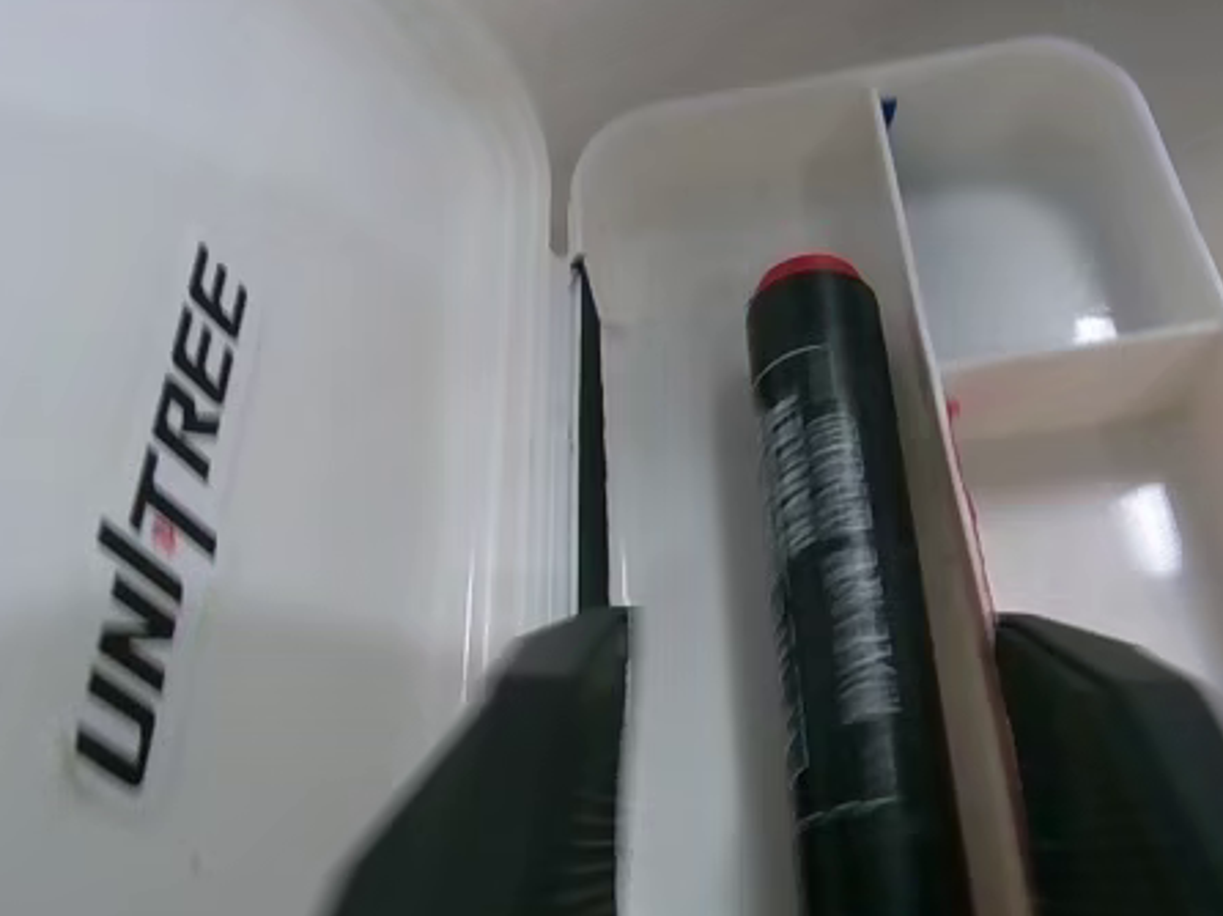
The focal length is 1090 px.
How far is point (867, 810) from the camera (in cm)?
10.8
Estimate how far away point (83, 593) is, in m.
0.090
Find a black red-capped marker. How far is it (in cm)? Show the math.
Pixel: (840, 708)
Endpoints: (788, 756), (944, 737)
Apparent span = √((944 - 788)² + (756 - 737)²) = 157 px
True span ≈ 1.7 cm
Distance = focal length × true span / apparent span = 1090 × 1.7 / 157 = 11.8 cm
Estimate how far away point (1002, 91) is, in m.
0.158
